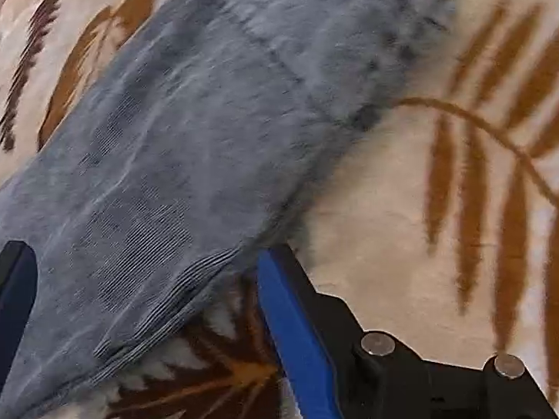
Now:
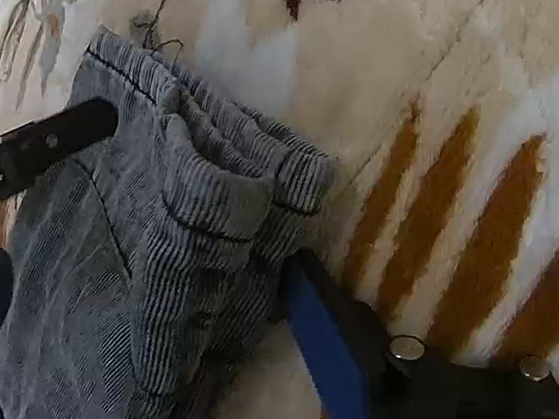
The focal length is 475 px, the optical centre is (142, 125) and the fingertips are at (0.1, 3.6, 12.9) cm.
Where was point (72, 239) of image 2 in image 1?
[196, 54]
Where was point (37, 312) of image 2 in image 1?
[134, 115]
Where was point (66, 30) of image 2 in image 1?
out of view
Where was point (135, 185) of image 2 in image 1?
[285, 11]
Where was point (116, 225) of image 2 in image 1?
[263, 36]
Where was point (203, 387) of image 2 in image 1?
[338, 144]
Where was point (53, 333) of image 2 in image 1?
[168, 121]
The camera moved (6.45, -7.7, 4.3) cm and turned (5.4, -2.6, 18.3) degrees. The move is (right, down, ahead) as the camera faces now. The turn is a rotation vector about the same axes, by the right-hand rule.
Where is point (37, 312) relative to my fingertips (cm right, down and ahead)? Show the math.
In image 1: (134, 115)
Lens distortion: too large to triangulate
Estimated depth ≈ 21.8 cm
Right of the camera ≈ -5.2 cm
Down from the camera ≈ 9.2 cm
Offset = (right, down, depth) − fingertips = (-5.2, 9.2, 21.8) − (0.1, 3.6, 12.9) = (-5.3, 5.6, 8.9) cm
Between the fingers? no
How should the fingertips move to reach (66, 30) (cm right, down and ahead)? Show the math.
In image 1: out of view, so can't triangulate
Estimated depth ≈ 34.4 cm
Right of the camera ≈ -5.6 cm
Down from the camera ≈ -7.1 cm
Offset = (right, down, depth) − fingertips = (-5.6, -7.1, 34.4) − (0.1, 3.6, 12.9) = (-5.7, -10.7, 21.5) cm
Between the fingers? no
